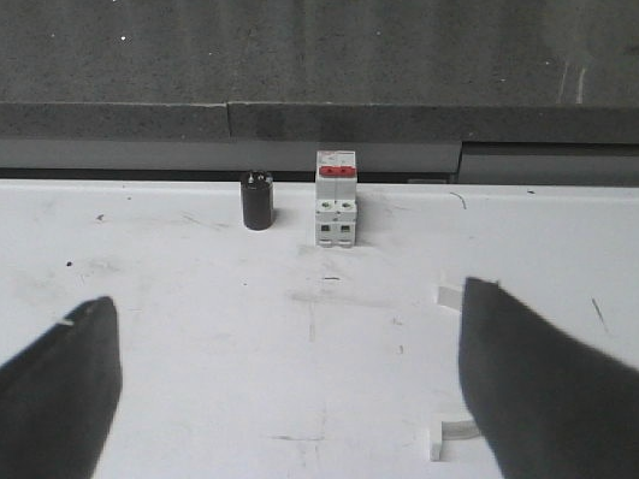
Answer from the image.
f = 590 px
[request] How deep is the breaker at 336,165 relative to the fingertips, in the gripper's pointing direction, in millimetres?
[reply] About 383 mm
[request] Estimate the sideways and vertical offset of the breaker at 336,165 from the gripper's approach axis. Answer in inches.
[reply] Right by 1.6 in, then down by 3.9 in
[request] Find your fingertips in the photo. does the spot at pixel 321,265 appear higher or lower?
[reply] Higher
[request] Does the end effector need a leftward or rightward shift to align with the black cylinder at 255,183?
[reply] Left
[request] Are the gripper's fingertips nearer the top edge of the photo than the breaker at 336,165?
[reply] No
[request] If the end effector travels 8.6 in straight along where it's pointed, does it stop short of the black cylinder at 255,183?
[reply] Yes
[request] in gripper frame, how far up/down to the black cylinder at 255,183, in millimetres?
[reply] Down by 120 mm
